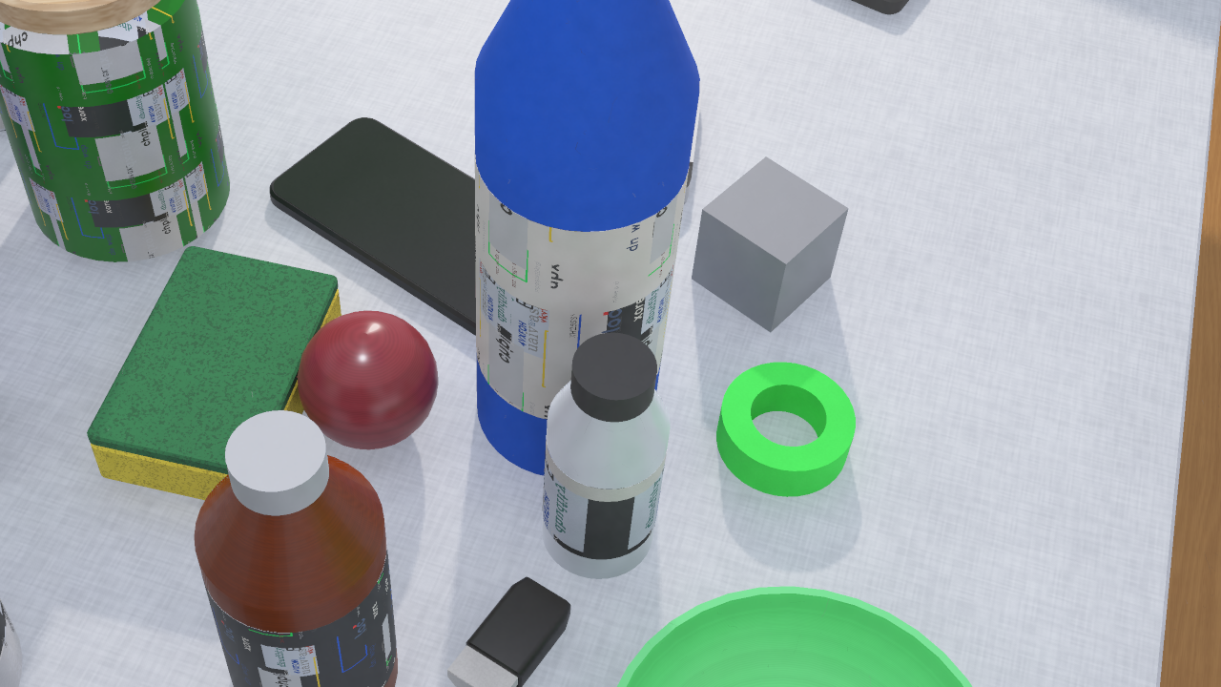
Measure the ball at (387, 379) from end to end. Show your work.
True size ≈ 5.5 cm
Opposite edges: (298, 379), (437, 379)
Size in the image = 437 - 298 = 139 px
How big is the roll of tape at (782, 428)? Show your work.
True size ≈ 5.5 cm
Opposite edges: (720, 413), (850, 445)
Size in the image = √((850 - 720)² + (445 - 413)²) = 134 px
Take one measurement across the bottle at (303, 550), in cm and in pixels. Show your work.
True size ≈ 5.9 cm
Opposite edges: (199, 561), (387, 543)
Size in the image = √((387 - 199)² + (561 - 543)²) = 189 px
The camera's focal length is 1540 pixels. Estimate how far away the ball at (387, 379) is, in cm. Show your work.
Depth = focal length × true size / size in the image = 1540 × 5.5 / 139 = 60.9 cm
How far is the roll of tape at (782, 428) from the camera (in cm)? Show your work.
Depth = focal length × true size / size in the image = 1540 × 5.5 / 134 = 63.2 cm
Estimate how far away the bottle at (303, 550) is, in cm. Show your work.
Depth = focal length × true size / size in the image = 1540 × 5.9 / 189 = 48.1 cm
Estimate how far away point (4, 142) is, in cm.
74.0
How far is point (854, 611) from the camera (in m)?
0.568
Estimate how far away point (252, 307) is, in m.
0.646
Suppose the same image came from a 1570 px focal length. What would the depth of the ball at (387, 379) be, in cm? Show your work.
Depth = focal length × true size / size in the image = 1570 × 5.5 / 139 = 62.1 cm
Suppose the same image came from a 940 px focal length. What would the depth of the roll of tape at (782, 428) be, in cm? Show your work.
Depth = focal length × true size / size in the image = 940 × 5.5 / 134 = 38.6 cm
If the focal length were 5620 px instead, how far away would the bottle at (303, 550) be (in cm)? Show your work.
Depth = focal length × true size / size in the image = 5620 × 5.9 / 189 = 175.4 cm
